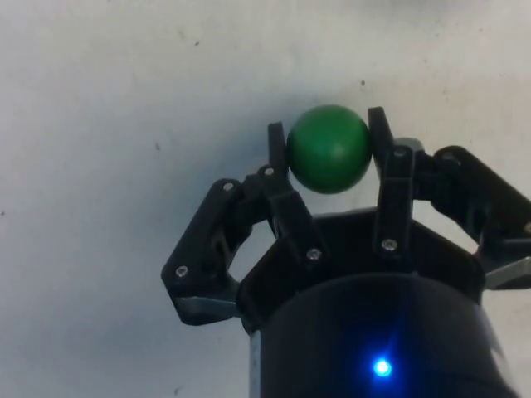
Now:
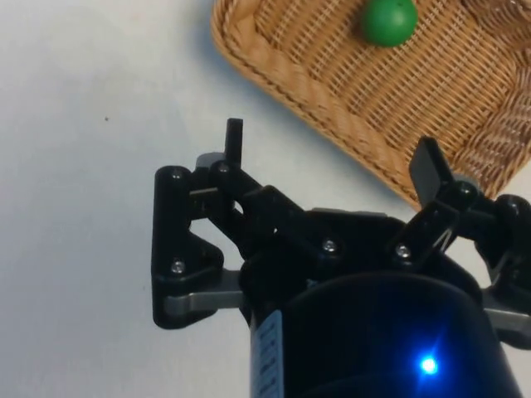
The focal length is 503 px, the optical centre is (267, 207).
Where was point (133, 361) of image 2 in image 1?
[34, 315]
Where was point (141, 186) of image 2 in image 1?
out of view
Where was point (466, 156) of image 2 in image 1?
out of view
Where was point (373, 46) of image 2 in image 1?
out of view
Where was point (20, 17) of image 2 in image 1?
out of view
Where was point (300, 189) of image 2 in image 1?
out of view
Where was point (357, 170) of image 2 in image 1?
out of view
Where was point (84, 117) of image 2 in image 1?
out of view
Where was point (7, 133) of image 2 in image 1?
out of view
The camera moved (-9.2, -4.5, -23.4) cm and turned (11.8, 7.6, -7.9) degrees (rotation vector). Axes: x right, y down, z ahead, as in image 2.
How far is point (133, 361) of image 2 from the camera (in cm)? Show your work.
In image 1: (34, 315)
Lens distortion: small
With the camera's turn undone = (34, 315) rotated by (-11.8, -7.6, 7.9) degrees = (-95, 399)
Parallax in x = -95 - 133 = -228 px
Pixels from centre = -95 - 267 = -362 px
Depth = (focal length * move right - pixels from centre * move ahead) / parallax = (503 * (-9.2) - (-362) * (-23.4)) / (-228) = (-4627.6 - 8470.8) / (-228) = -13098.4 / (-228) = 57.4 cm
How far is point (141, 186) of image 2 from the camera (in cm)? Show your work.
In image 1: out of view, so can't triangulate
Depth ≈ 48.3 cm
